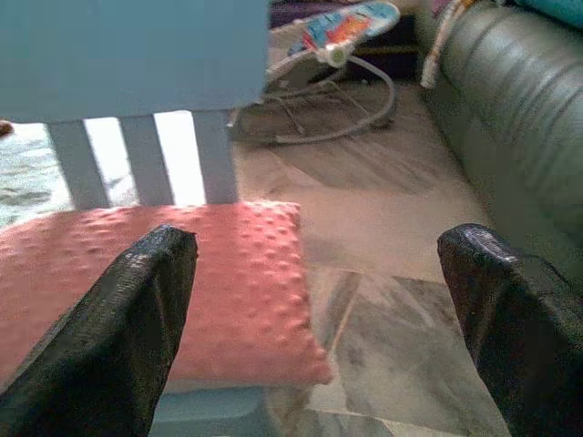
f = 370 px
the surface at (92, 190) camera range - 51 centimetres.
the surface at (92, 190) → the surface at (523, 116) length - 72 centimetres.
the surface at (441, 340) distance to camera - 74 centimetres.
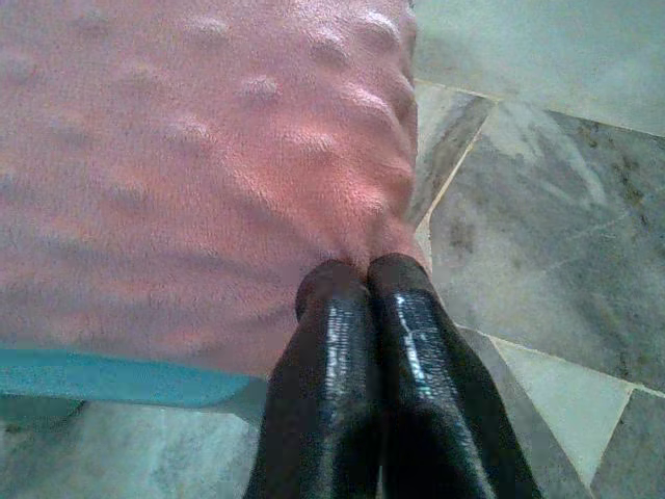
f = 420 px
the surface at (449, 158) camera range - 56 centimetres.
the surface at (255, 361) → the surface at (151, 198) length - 5 centimetres.
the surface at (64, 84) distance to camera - 11 centimetres.
